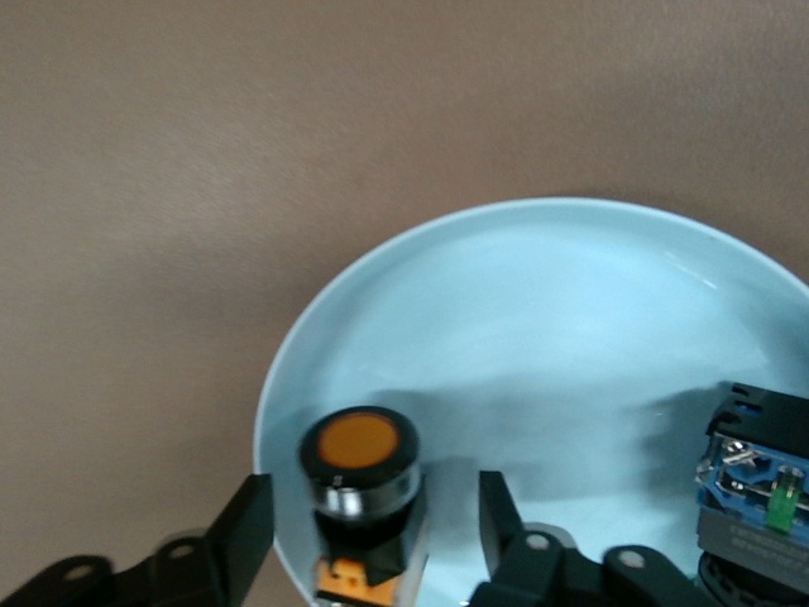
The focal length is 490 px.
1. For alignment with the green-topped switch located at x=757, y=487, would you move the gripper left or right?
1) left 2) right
2) right
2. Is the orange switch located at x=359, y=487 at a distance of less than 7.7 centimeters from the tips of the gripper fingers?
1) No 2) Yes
2) Yes
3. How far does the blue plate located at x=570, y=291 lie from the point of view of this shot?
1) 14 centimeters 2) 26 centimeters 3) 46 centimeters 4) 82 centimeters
1) 14 centimeters
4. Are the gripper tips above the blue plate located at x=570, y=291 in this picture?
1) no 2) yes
1) no
